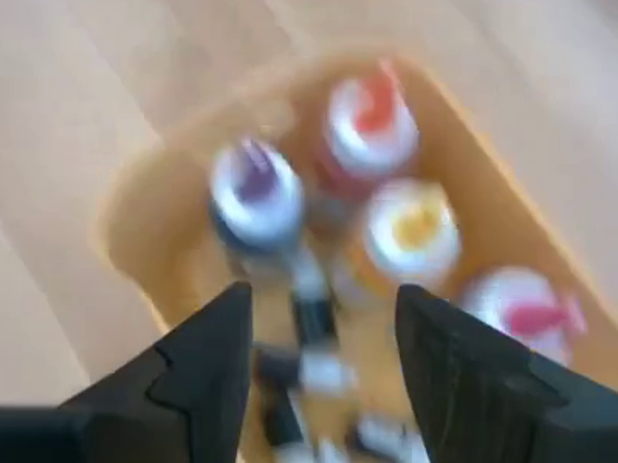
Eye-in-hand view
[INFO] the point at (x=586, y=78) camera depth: 30.1cm
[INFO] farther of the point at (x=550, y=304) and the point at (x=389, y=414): the point at (x=389, y=414)
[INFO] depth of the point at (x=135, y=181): 18.1cm
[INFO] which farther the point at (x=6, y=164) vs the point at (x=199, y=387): the point at (x=6, y=164)
